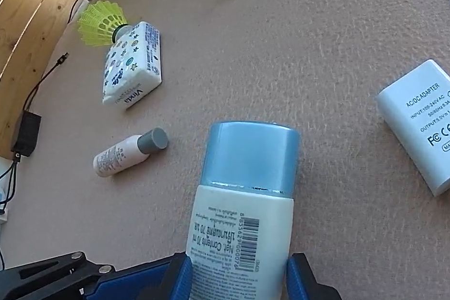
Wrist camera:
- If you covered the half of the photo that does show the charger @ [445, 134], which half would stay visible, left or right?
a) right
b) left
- b
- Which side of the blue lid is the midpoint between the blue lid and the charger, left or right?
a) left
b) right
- b
